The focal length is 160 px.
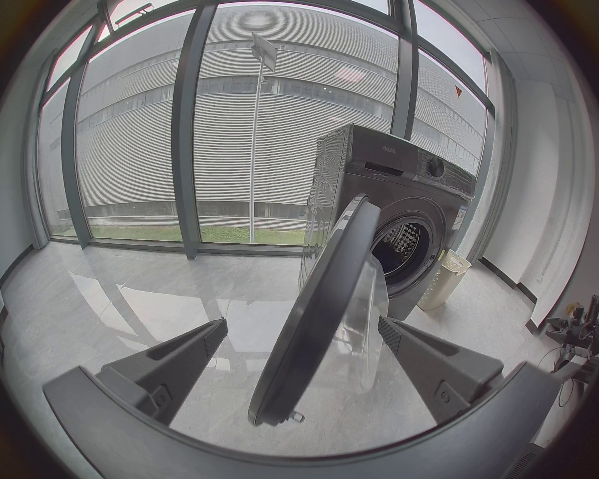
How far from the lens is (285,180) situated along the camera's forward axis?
108.6 centimetres

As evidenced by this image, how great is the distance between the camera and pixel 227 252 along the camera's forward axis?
1.20 metres

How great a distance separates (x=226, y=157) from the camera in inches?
37.55

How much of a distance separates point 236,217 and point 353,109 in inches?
45.35

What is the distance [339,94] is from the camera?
843mm

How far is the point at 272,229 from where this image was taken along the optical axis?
1.25m

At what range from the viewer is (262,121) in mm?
880

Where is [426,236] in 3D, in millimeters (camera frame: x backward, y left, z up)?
(-524, -491, 6)

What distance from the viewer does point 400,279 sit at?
61.3cm

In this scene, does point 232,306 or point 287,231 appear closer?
point 232,306

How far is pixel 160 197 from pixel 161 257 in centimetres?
46.6

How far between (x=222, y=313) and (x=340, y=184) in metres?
0.81

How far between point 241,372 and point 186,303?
1.616 feet

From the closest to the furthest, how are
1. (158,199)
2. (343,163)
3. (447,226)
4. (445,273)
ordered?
(343,163) < (447,226) < (445,273) < (158,199)

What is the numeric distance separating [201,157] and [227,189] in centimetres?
29.3

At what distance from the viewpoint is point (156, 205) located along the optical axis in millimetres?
997

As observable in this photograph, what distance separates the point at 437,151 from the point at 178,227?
2287 millimetres

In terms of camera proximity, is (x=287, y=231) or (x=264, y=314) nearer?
(x=264, y=314)

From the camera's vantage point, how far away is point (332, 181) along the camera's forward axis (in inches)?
17.80

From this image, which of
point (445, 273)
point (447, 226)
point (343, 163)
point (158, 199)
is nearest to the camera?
point (343, 163)

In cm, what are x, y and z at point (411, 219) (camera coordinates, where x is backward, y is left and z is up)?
(-45.7, -36.5, 6.2)

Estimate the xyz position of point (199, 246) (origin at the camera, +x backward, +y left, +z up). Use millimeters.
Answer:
(-1167, 795, -68)

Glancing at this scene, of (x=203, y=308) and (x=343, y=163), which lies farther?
(x=203, y=308)
